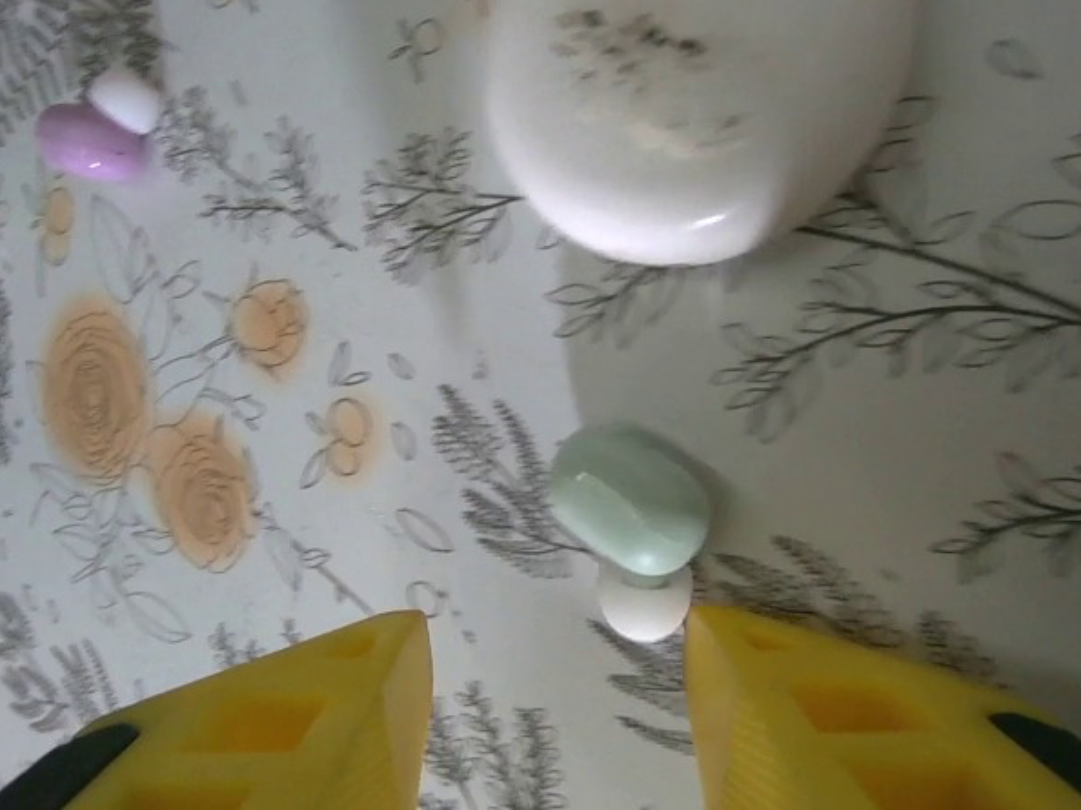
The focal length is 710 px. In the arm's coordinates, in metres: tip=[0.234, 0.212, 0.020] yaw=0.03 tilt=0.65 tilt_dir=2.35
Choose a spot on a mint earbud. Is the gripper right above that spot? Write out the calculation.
Mint earbud: pixel (634, 501)
Spot straight below the gripper: (589, 621)
Error right in the image ≈ 0.009 m
Error up in the image ≈ 0.019 m
Image right, in the arm's axes = (cos(yaw), sin(yaw)) = (cos(0.03), sin(0.03)) = (1.000, 0.030)
Image up, in the arm's axes = (-sin(yaw), cos(yaw)) = (-0.030, 1.000)
Move = error right × image right + error up × image up = 0.009 × (1.000, 0.030) + 0.019 × (-0.030, 1.000) = (0.008, 0.019) m
Goal = tip + move = (0.234, 0.212) + (0.008, 0.019) = (0.242, 0.231) m
Length of the move = √(0.008² + 0.019²) = 0.021 m
Lined up (within 0.02 m)? 0.021 ≥ 0.02, so no
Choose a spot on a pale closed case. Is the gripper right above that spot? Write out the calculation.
Pale closed case: pixel (699, 90)
Spot straight below the gripper: (589, 621)
Error right in the image ≈ 0.024 m
Error up in the image ≈ 0.064 m
Image right, in the arm's axes = (cos(yaw), sin(yaw)) = (cos(0.03), sin(0.03)) = (1.000, 0.030)
Image up, in the arm's axes = (-sin(yaw), cos(yaw)) = (-0.030, 1.000)
Move = error right × image right + error up × image up = 0.024 × (1.000, 0.030) + 0.064 × (-0.030, 1.000) = (0.022, 0.065) m
Goal = tip + move = (0.234, 0.212) + (0.022, 0.065) = (0.256, 0.277) m
Length of the move = √(0.022² + 0.065²) = 0.069 m
Lined up (within 0.02 m)? 0.069 ≥ 0.02, so no
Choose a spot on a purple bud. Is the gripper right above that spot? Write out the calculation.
Purple bud: pixel (88, 141)
Spot straight below the gripper: (589, 621)
Error right in the image ≈ -0.099 m
Error up in the image ≈ 0.083 m
Image right, in the arm's axes = (cos(yaw), sin(yaw)) = (cos(0.03), sin(0.03)) = (1.000, 0.030)
Image up, in the arm's axes = (-sin(yaw), cos(yaw)) = (-0.030, 1.000)
Move = error right × image right + error up × image up = -0.099 × (1.000, 0.030) + 0.083 × (-0.030, 1.000) = (-0.101, 0.080) m
Goal = tip + move = (0.234, 0.212) + (-0.101, 0.080) = (0.133, 0.292) m
Length of the move = √((-0.101)² + 0.080²) = 0.129 m
Lined up (within 0.02 m)? 0.129 ≥ 0.02, so no
